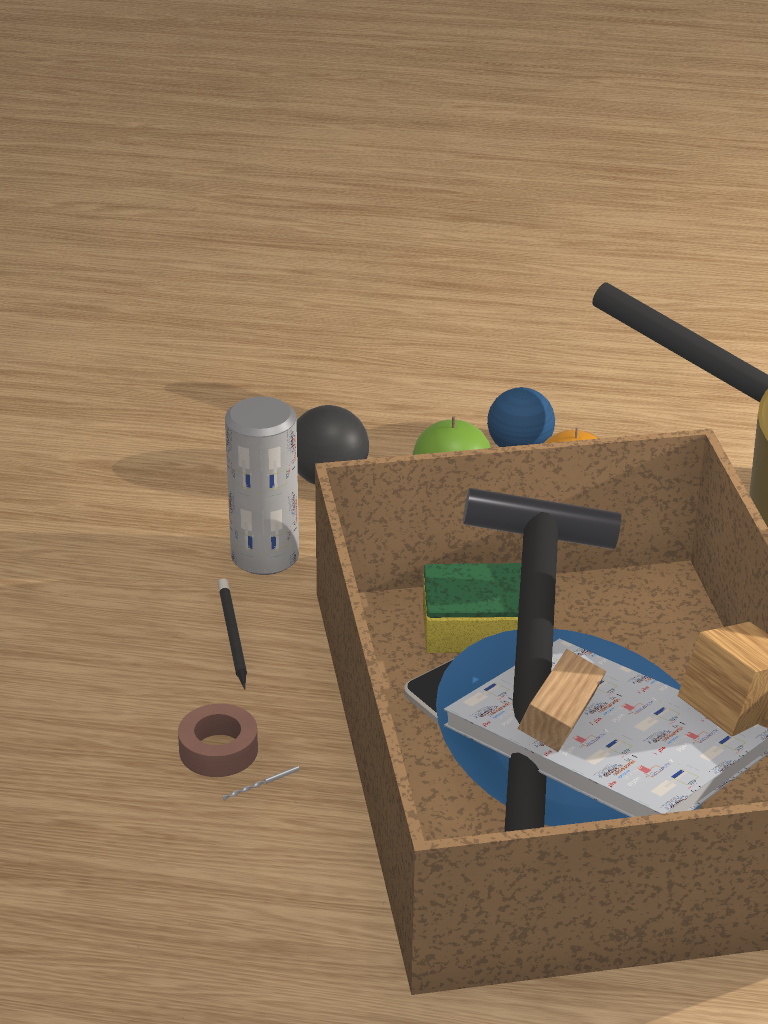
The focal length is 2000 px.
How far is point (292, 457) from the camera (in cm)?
149.0
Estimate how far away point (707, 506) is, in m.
1.50
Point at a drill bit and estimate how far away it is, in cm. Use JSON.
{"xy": [264, 781], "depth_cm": 134.6}
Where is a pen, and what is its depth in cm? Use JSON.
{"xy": [232, 631], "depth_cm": 147.0}
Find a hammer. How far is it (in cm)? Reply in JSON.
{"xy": [535, 611], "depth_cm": 135.6}
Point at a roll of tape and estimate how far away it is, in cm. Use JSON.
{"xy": [223, 754], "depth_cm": 134.3}
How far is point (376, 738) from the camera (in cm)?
125.0
